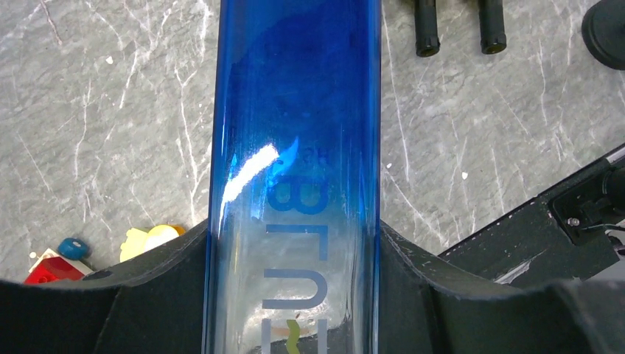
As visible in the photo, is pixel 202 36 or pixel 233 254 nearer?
pixel 233 254

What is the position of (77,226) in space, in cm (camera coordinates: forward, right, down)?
(38.8, -28.9, 5.8)

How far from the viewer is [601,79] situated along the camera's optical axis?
47.3 cm

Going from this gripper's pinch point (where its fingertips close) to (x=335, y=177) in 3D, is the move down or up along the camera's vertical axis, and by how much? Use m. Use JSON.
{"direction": "up", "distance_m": 0.018}

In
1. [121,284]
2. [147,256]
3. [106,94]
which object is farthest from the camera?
[106,94]

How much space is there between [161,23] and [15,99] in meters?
0.208

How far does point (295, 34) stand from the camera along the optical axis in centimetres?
11.0

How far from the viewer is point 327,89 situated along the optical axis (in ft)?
0.357

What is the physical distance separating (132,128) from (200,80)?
10.8 centimetres

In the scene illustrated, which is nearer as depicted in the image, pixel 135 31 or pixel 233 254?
pixel 233 254

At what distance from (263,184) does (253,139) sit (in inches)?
0.61

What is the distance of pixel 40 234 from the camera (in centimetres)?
38.3

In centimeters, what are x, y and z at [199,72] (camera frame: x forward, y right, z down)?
(42.6, -15.1, -14.3)

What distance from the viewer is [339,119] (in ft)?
0.354

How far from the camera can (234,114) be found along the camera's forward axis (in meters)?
0.107

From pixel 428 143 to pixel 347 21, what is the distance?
358mm

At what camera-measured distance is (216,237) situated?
0.104 metres

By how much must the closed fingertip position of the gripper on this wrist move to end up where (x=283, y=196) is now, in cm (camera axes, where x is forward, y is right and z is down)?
(-4.5, -0.3, -1.2)

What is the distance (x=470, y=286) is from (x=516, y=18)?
0.563 metres

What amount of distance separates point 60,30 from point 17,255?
29.3 centimetres

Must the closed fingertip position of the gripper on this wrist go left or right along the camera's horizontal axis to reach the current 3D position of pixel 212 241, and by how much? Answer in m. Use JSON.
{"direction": "left", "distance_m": 0.027}

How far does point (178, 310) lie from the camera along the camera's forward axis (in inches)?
3.35

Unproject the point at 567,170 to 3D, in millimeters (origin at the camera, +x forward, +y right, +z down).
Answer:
(448, 365, -12)

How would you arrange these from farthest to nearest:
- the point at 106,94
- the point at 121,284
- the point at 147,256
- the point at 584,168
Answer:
the point at 584,168 → the point at 106,94 → the point at 147,256 → the point at 121,284

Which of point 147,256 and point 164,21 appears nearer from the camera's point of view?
point 147,256

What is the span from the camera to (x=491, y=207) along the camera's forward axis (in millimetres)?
432

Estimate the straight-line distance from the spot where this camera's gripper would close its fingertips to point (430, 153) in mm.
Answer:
337
